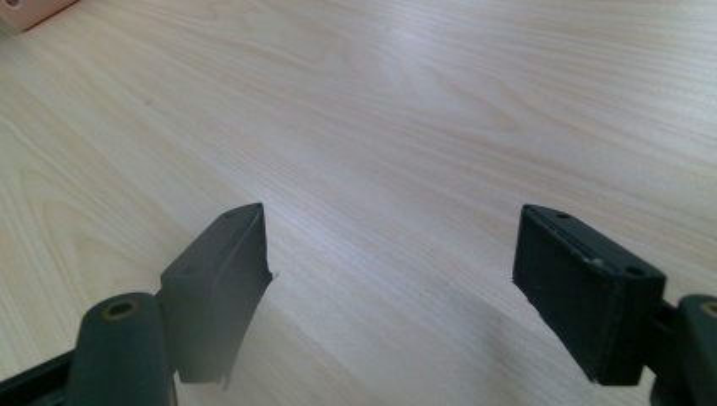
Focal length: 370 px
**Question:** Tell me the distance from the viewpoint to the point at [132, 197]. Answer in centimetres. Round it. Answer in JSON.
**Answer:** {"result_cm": 19}

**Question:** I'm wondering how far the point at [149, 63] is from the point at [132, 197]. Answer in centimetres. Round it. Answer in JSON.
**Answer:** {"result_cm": 12}

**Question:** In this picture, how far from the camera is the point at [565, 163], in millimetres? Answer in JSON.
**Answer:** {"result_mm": 157}

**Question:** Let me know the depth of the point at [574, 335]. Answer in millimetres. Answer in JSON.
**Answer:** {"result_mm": 77}

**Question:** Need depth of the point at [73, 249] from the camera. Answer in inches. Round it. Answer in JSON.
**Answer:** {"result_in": 7}

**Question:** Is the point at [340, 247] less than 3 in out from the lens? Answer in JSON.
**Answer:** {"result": false}

